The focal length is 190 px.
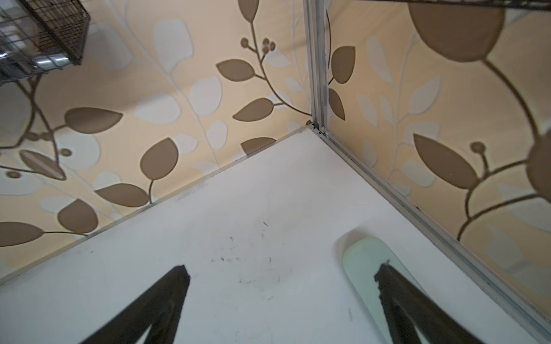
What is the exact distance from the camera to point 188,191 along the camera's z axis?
1.627 feet

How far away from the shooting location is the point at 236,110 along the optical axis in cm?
48.0

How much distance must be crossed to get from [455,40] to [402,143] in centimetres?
17.3

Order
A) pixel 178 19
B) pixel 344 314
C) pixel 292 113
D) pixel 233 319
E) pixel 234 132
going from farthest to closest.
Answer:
pixel 292 113, pixel 234 132, pixel 178 19, pixel 233 319, pixel 344 314

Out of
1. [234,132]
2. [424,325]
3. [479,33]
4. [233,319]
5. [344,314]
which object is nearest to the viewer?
[424,325]

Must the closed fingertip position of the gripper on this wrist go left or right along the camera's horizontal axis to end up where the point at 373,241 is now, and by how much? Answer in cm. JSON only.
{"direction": "right", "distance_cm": 13.5}

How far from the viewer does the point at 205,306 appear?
0.32 metres

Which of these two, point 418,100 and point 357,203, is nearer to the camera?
point 418,100

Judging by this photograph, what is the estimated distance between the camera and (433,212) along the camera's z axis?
37.3 centimetres

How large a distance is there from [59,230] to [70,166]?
178 millimetres

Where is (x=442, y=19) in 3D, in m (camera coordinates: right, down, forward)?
(0.200, -0.172, 0.241)

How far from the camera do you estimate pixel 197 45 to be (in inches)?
14.72

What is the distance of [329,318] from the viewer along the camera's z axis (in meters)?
0.28

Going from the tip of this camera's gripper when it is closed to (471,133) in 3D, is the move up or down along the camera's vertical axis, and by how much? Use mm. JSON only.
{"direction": "up", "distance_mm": 93}

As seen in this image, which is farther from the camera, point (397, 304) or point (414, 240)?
point (414, 240)

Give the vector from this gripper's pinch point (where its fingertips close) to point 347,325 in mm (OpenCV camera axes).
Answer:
(91, 156, 174)

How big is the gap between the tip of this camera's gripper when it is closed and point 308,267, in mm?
259

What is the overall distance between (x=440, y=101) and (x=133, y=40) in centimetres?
50.2

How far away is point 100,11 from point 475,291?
2.181 feet

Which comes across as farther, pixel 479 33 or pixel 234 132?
pixel 234 132

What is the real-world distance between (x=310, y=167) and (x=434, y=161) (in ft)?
0.77

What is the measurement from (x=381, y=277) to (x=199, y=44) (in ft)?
1.46

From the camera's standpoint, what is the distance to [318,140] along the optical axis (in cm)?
52.0

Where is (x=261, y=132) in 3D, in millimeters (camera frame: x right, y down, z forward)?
(-58, -90, 547)

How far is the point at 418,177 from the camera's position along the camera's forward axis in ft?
1.23

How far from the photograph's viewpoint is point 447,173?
1.047 feet

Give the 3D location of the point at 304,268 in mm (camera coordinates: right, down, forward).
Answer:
(38, 160, 326)
